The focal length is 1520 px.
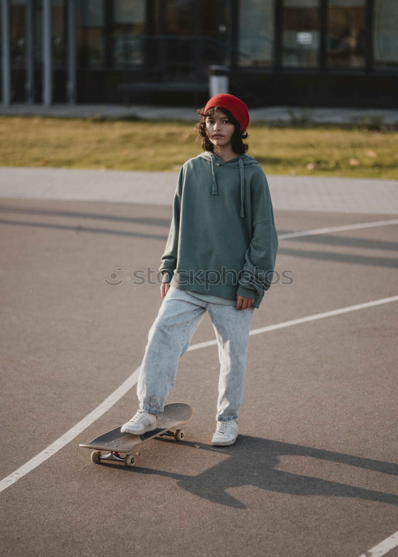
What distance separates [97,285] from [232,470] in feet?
25.6

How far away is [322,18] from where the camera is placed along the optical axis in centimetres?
4750

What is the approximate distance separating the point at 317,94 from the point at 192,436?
39465mm

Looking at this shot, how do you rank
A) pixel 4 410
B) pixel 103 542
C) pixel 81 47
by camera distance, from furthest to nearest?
pixel 81 47 → pixel 4 410 → pixel 103 542

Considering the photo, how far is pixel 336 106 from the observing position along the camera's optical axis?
47762 millimetres

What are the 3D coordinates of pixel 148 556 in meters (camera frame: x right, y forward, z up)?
(-0.23, 6.95, -1.27)

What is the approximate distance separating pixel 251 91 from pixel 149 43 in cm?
451

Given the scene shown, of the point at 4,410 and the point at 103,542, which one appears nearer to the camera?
the point at 103,542

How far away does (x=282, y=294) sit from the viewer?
15.8 m

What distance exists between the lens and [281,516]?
7.62 m

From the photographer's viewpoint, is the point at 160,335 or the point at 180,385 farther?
the point at 180,385

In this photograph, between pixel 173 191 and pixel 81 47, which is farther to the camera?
pixel 81 47

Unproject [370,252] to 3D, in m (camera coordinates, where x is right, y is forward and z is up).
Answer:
(2.13, 18.93, 0.33)

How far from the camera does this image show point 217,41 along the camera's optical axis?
1893 inches

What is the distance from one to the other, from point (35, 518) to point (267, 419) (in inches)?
106

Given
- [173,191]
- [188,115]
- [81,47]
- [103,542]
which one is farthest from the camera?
[81,47]

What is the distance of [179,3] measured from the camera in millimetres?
50438

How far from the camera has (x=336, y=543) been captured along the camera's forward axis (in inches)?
282

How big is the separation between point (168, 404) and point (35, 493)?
187 centimetres

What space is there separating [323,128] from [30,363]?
2685cm

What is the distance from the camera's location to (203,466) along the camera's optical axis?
8.69 m

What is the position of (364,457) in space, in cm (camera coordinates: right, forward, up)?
(97, 891, -105)

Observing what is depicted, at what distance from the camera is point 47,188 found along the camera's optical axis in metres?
27.6
